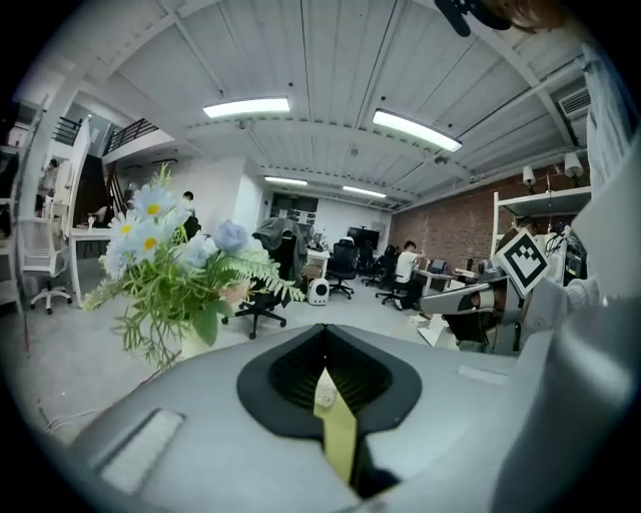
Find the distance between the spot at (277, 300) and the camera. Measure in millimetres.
1379 millimetres
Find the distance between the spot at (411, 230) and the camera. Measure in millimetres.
4178 millimetres
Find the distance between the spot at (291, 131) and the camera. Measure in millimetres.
2115 millimetres
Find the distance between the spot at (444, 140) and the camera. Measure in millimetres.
1284 millimetres
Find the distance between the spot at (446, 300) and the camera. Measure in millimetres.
172 millimetres
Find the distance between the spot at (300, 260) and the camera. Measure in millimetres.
1424 millimetres
